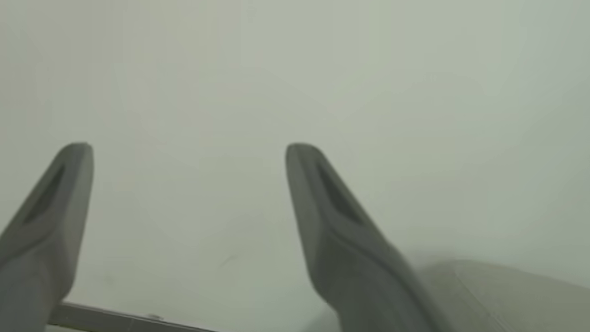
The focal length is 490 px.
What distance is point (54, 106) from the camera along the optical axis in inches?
20.89

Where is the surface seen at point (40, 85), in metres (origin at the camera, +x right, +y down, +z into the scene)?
(-0.287, -0.088, 0.512)

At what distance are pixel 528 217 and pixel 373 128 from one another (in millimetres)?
325

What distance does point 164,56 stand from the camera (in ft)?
1.772

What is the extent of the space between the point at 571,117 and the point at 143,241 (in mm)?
619

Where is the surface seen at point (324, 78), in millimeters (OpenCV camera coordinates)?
(36, -107, 616)

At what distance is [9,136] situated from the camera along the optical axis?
53.2cm

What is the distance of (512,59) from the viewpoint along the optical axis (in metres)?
0.678

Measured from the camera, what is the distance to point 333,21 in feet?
1.901

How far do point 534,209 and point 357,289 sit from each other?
83.4 centimetres

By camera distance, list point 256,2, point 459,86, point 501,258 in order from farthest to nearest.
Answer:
point 501,258 → point 459,86 → point 256,2

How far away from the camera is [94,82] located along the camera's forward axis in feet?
1.743

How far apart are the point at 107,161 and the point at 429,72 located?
0.421 metres

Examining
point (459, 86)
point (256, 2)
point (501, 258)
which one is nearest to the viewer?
point (256, 2)

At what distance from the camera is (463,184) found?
0.771 metres

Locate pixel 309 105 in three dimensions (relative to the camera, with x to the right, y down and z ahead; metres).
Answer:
(0.018, -0.076, 0.630)

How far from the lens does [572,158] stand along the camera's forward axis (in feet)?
2.635

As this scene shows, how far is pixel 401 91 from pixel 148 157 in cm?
33.2

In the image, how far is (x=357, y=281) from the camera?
3.14 inches

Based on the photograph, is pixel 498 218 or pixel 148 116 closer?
pixel 148 116

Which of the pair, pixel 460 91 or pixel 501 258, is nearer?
pixel 460 91

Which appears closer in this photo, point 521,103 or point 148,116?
point 148,116

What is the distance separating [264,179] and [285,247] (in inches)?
4.92
